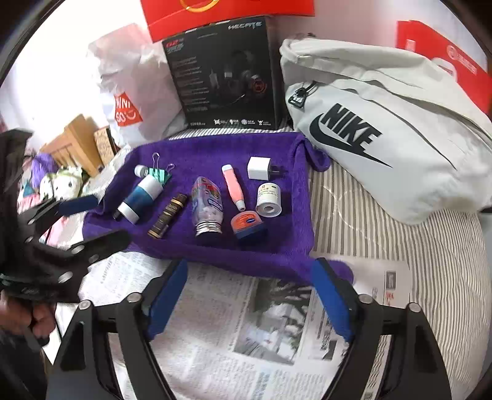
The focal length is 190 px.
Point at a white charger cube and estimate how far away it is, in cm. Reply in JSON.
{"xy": [258, 166], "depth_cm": 24.8}
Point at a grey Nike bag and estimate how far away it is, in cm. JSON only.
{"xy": [393, 118], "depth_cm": 14.7}
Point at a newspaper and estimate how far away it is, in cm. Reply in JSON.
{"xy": [238, 336], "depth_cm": 15.3}
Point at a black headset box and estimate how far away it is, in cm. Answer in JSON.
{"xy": [226, 72], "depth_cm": 27.5}
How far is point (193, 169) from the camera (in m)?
0.304
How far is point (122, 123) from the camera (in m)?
0.324
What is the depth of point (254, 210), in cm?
23.5
